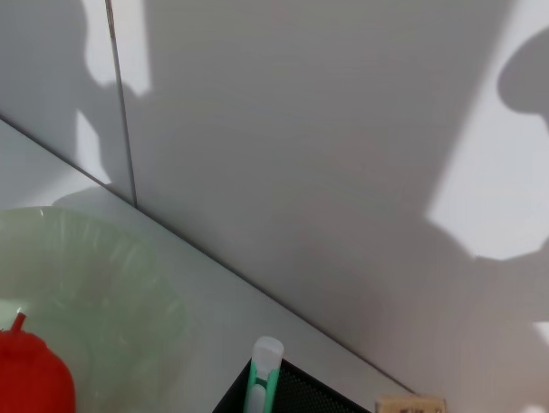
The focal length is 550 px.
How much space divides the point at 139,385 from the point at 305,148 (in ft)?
0.674

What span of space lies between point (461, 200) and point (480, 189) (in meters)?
0.013

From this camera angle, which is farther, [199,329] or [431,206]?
[199,329]

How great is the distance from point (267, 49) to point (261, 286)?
0.211 meters

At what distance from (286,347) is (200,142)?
0.552 ft

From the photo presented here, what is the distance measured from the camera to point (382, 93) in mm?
281

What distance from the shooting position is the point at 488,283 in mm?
306

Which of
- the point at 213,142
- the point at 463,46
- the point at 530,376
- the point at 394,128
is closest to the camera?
the point at 463,46

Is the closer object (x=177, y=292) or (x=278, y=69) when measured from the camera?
(x=278, y=69)

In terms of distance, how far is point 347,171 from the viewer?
32.4cm

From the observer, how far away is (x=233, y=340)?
16.64 inches

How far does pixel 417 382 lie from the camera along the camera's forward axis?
394 mm

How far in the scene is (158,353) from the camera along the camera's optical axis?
0.407m

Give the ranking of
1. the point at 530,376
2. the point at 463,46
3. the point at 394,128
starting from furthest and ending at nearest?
the point at 530,376 > the point at 394,128 > the point at 463,46

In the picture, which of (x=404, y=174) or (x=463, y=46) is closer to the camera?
(x=463, y=46)

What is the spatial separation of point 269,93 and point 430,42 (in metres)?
0.108

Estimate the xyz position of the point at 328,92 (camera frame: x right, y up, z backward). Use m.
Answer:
(0.030, 0.063, -0.301)

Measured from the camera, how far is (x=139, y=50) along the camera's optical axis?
1.251 feet

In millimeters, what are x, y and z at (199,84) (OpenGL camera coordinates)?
(-49, 80, -362)

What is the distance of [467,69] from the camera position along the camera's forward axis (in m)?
0.248

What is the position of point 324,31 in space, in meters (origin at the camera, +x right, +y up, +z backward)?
(0.026, 0.089, -0.282)

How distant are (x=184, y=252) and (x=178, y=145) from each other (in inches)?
4.21

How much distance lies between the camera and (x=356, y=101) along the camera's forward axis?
293 mm
